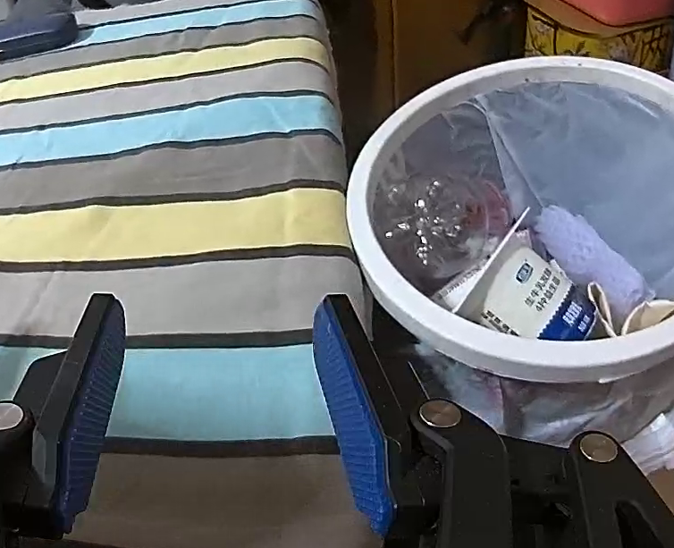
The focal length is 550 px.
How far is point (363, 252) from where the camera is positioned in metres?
0.272

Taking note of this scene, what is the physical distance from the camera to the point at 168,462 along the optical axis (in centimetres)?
19.5

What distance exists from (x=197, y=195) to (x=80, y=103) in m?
0.175

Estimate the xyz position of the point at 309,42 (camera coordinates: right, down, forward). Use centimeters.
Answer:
(-1.8, -19.2, 43.2)

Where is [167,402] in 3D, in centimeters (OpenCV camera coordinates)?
(-6.6, 5.4, 21.2)

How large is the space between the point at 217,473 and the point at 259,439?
0.068 feet

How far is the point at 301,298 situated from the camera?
0.817 feet

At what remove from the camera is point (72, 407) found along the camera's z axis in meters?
0.078

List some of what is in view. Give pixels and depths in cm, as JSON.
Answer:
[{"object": "carton", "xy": [531, 293], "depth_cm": 23.8}, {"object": "trash-filled white bin", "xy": [567, 360], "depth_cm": 20.6}]

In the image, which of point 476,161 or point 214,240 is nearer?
point 214,240

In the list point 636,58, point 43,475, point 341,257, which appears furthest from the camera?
point 636,58

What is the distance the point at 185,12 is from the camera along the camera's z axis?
0.502 metres

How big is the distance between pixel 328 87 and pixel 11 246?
0.247 m

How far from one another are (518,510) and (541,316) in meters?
0.170

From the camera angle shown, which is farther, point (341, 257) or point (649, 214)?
point (649, 214)

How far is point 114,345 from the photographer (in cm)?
10.6

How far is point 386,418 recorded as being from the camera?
8.5 cm

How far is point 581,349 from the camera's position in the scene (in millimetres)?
208
